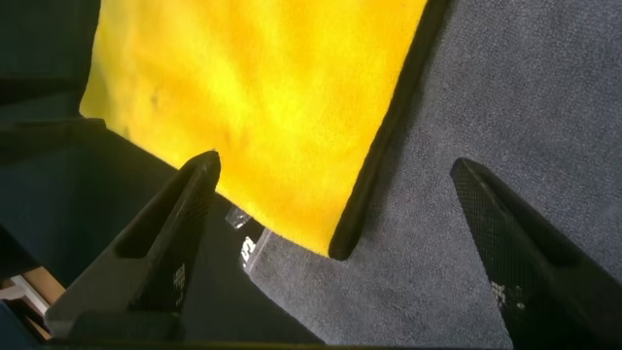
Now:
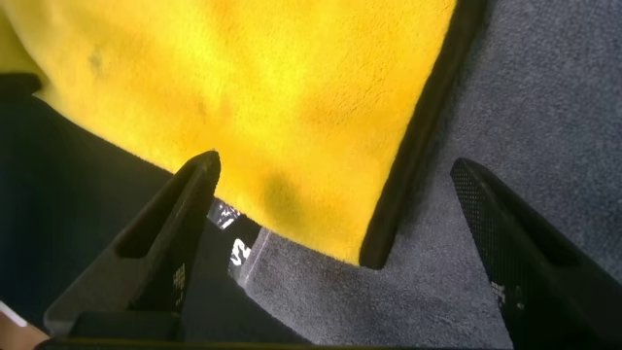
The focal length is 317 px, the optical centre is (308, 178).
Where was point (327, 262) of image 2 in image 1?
[310, 257]
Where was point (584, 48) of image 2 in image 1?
[488, 112]
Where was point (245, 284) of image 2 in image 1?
[249, 271]
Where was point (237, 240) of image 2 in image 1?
[247, 238]
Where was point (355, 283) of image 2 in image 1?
[331, 274]
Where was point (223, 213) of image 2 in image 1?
[237, 216]
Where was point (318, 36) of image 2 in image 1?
[310, 92]
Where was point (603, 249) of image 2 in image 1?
hidden
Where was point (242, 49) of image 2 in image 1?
[258, 96]
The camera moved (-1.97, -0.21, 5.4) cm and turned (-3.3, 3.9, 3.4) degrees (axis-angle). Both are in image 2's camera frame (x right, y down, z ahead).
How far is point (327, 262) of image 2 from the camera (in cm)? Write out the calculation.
Match in image 1: (310, 257)
Lens distortion: small
Without the rotation = (310, 257) rotated by (3.3, -3.9, -3.4) degrees = (293, 238)
Parallax in x = 293 - 327 = -34 px
Pixels from centre = 293 - 308 = -15 px
Depth = (focal length * move right - pixels from centre * move ahead) / parallax = (317 * (-1.97) - (-15) * 5.4) / (-34) = (-624.49 - (-81)) / (-34) = -543.49 / (-34) = 16.0 cm
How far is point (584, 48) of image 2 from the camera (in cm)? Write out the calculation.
Match in image 1: (488, 112)
Lens distortion: small
Without the rotation = (488, 112) rotated by (3.3, -3.9, -3.4) degrees = (458, 86)
Parallax in x = 458 - 584 = -126 px
Pixels from centre = 458 - 308 = 150 px
Depth = (focal length * move right - pixels from centre * move ahead) / parallax = (317 * (-1.97) - 150 * 5.4) / (-126) = (-624.49 - 810) / (-126) = -1434.49 / (-126) = 11.4 cm
